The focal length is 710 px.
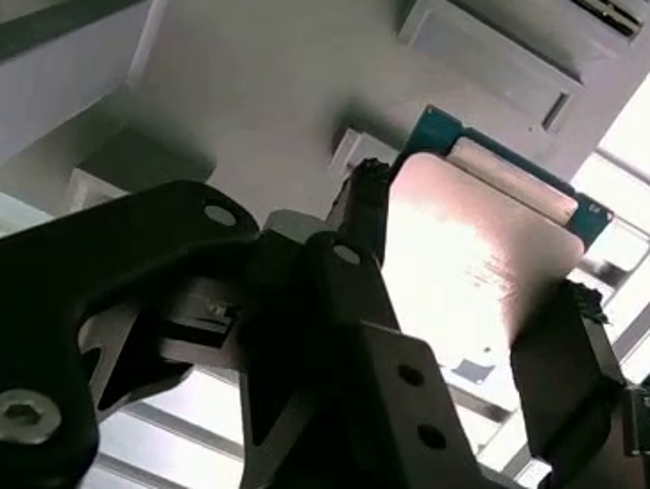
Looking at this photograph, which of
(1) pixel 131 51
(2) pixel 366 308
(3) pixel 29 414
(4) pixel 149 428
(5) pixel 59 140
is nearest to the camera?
(3) pixel 29 414

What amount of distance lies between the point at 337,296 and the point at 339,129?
0.495 feet

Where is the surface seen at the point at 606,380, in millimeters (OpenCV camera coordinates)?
(48, 23, 116)

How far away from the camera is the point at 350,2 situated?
0.734 ft

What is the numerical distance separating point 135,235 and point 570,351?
81mm

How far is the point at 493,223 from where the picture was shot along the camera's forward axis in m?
0.140

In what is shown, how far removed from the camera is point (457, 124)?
13.7cm

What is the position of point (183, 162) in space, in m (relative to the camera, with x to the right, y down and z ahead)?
(-0.048, -0.028, 0.254)

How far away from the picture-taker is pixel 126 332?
99 mm

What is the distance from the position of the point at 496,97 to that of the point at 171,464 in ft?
0.739

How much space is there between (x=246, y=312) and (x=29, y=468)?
0.156 ft

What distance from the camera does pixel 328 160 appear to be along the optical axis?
248 mm

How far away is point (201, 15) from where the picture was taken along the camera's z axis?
23.3 centimetres

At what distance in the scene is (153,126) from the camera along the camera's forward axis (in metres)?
0.253

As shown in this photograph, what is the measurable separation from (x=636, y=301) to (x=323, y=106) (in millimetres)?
139

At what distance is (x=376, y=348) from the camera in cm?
8.7

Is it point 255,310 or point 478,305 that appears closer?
point 255,310

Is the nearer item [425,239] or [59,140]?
[425,239]

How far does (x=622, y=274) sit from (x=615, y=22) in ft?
0.341

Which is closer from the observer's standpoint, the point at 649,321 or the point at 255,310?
the point at 255,310

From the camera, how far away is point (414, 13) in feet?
0.690

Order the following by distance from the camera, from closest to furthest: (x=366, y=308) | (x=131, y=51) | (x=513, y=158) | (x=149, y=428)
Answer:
(x=366, y=308), (x=513, y=158), (x=131, y=51), (x=149, y=428)

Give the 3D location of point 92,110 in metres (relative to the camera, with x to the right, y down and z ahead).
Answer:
(-0.077, -0.045, 0.254)
